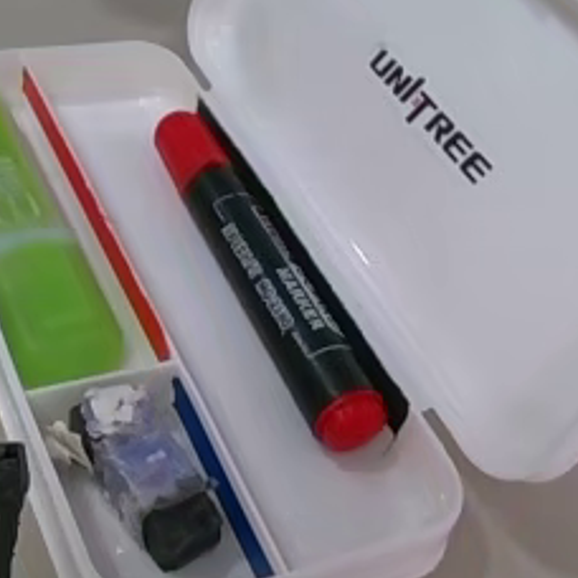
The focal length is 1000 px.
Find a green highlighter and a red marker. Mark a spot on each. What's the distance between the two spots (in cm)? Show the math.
Green highlighter: pixel (57, 320), depth ≈ 23.4 cm
Red marker: pixel (343, 409), depth ≈ 23.3 cm
Difference across the image ≈ 7.0 cm
Depth difference = 23.4 - 23.3 = 0.1 cm
Straight-line distance = √(difference across the image² + depth difference²) = √(7.0² + 0.1²) = 7.0 cm
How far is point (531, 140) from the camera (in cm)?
21.9
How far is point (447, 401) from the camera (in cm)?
23.6
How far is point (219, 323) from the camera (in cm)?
26.5
